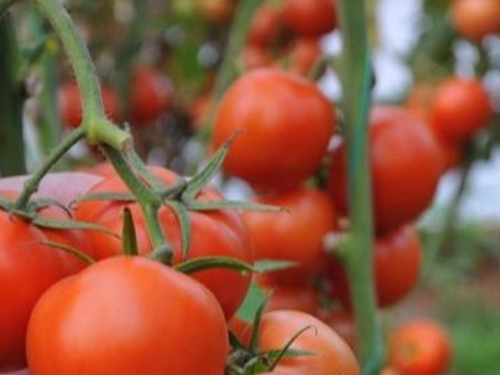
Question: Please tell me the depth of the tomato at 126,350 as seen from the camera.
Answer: approximately 0.631 meters

